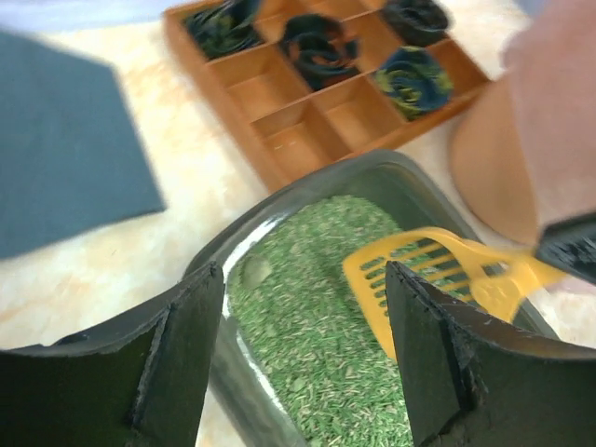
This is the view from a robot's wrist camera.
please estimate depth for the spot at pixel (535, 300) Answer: 42.5 cm
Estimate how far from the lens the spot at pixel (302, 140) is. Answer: 43.3 cm
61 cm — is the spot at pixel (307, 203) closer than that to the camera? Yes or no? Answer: yes
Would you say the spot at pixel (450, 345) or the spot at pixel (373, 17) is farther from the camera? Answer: the spot at pixel (373, 17)
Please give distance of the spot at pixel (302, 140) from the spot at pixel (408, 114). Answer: 12.8 cm
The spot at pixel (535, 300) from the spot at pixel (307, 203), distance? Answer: 32.6 cm
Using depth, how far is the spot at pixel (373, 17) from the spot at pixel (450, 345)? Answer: 51.1 cm
